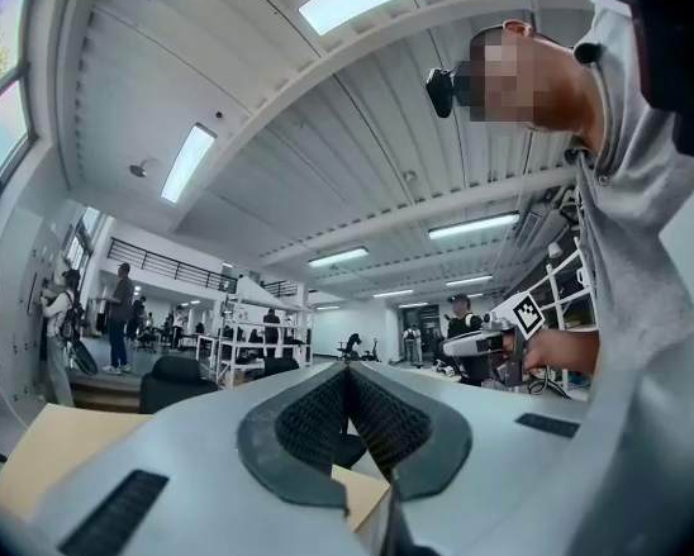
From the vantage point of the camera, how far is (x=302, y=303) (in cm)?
446.6

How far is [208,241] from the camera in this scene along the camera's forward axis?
3.053 metres

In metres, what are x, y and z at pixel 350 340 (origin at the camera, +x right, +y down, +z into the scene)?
(0.087, 1.656, 4.990)

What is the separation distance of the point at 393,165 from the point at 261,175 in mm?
1430

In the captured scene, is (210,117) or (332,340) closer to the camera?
(210,117)

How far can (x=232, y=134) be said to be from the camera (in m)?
1.313

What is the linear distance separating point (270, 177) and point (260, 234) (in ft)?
4.526

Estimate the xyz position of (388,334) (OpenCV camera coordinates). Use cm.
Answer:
(104.8, 145.9, 475.8)

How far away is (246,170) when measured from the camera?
69.03 inches

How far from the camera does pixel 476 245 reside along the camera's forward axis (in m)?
3.400

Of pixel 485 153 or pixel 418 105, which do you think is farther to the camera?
pixel 485 153

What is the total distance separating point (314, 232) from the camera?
304.2cm

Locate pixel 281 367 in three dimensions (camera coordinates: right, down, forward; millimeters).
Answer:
(-555, 777, 1523)

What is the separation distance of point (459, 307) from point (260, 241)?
10.831 ft

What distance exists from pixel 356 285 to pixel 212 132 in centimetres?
417.6

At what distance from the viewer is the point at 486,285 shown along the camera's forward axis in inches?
177.02

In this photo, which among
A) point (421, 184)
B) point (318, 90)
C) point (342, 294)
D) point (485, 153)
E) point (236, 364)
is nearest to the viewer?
point (318, 90)

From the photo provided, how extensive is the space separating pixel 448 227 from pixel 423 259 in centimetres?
175.2

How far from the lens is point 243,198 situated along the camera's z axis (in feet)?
7.116

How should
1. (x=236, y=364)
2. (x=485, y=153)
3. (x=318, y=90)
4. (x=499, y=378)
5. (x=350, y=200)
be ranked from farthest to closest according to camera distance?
1. (x=236, y=364)
2. (x=350, y=200)
3. (x=485, y=153)
4. (x=318, y=90)
5. (x=499, y=378)

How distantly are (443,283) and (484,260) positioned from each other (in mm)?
1145

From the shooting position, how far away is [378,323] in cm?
485.8

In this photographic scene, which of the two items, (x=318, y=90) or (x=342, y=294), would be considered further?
(x=342, y=294)
